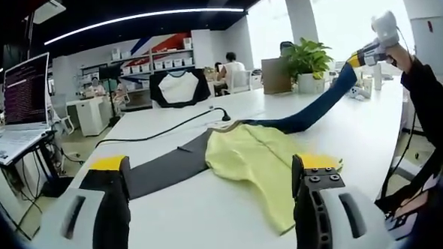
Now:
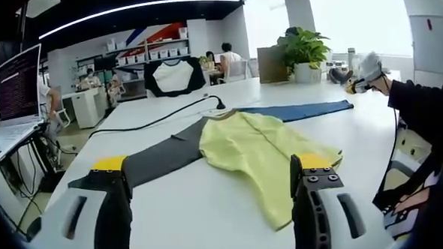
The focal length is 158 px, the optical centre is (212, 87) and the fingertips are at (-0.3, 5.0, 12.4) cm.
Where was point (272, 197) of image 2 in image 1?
[276, 204]
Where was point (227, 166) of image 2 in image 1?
[233, 176]
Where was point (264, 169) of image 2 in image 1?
[268, 177]
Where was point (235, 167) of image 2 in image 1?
[240, 177]
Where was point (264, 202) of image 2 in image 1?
[268, 209]
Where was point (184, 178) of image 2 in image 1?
[190, 188]
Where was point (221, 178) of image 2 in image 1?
[226, 188]
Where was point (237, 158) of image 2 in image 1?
[242, 168]
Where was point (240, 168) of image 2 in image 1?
[245, 177]
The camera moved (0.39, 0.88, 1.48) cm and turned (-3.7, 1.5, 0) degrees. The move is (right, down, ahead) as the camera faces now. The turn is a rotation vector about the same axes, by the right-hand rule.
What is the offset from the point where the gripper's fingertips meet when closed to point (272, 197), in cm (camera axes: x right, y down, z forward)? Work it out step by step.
Same point in image 1: (276, 204)
Lens distortion: too large to triangulate
Estimated depth ≈ 17.3 cm
Right of the camera ≈ 8.6 cm
Down from the camera ≈ 15.7 cm
From the fingertips = (right, down, depth) - fingertips = (8.6, 15.7, 17.3) - (-0.3, 5.0, 12.4) = (8.9, 10.7, 4.9) cm
Is that point where the fingertips would close? no
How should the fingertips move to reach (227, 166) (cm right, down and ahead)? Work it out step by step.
Same point in image 1: (233, 176)
Lens distortion: too large to triangulate
Estimated depth ≈ 26.2 cm
Right of the camera ≈ 2.8 cm
Down from the camera ≈ 14.5 cm
From the fingertips = (right, down, depth) - fingertips = (2.8, 14.5, 26.2) - (-0.3, 5.0, 12.4) = (3.1, 9.5, 13.8) cm
Is that point where the fingertips would close? no
